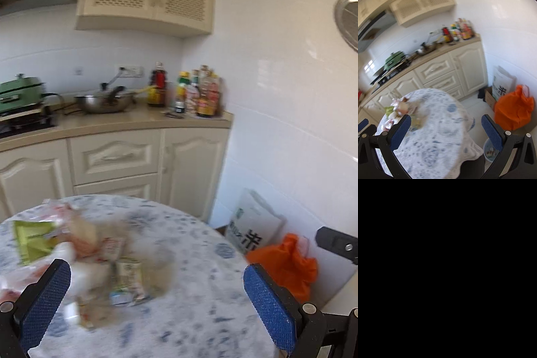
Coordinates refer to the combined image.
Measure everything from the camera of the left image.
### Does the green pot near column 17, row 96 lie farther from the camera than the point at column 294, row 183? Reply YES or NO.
NO

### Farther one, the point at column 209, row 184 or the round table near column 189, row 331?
The point at column 209, row 184

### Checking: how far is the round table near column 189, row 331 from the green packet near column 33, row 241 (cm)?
26.3 centimetres

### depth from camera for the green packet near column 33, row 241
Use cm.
25.0 centimetres

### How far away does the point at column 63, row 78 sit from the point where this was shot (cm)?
104.5 centimetres

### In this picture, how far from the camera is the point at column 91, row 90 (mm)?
1176 millimetres

